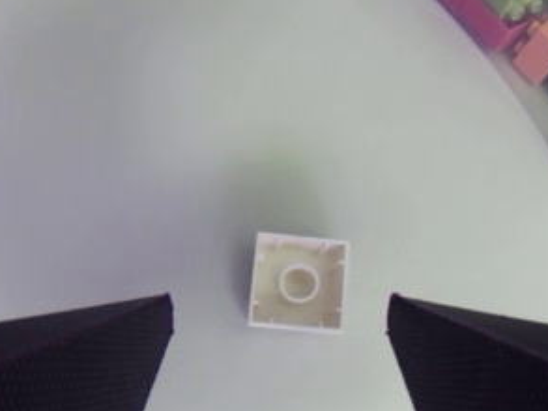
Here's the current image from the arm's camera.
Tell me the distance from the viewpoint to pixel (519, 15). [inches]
I'd estimate 6.7 inches.

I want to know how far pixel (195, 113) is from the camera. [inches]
7.1 inches.

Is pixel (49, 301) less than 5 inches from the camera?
No.

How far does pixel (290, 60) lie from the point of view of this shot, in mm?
Roughly 192 millimetres from the viewpoint.

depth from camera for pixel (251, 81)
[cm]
It's roughly 18.7 centimetres from the lens.

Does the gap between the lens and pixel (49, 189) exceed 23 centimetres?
No.

